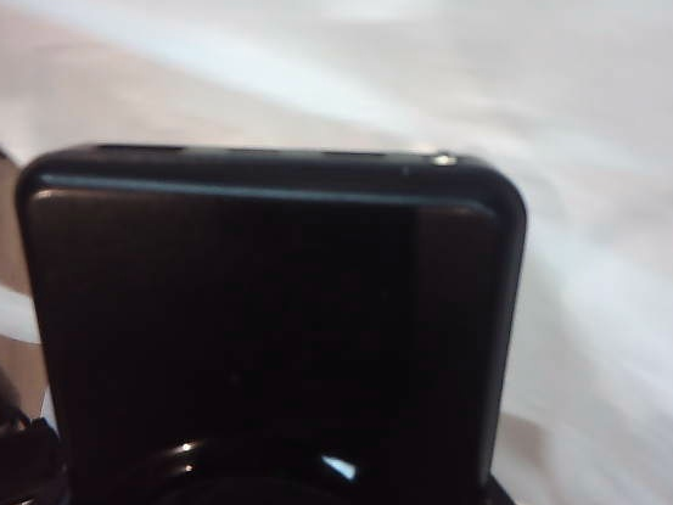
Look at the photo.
1. Let me know how far beyond point [488, 250] point [590, 303] sits along the viewing direction. A rough figure will do.
about 5in
